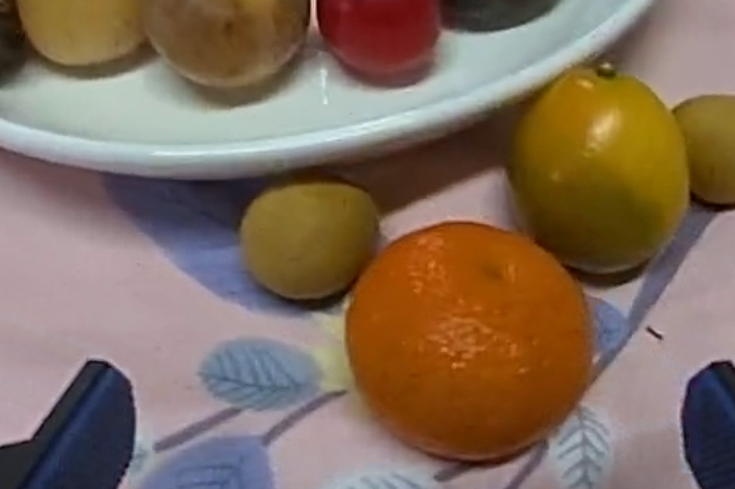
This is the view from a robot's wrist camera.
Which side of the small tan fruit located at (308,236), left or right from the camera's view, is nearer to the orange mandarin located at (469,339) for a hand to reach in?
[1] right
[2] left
1
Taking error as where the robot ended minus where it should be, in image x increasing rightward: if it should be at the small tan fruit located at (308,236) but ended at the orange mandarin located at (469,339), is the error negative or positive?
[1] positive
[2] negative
1
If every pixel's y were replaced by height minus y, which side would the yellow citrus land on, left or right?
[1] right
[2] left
1
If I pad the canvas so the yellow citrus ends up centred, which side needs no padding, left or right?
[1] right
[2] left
2
